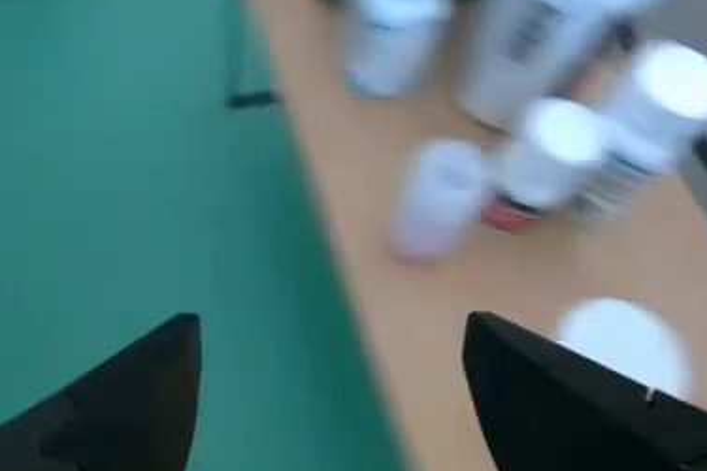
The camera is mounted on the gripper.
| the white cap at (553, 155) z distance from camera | 25 centimetres |
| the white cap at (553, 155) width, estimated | 3 centimetres |
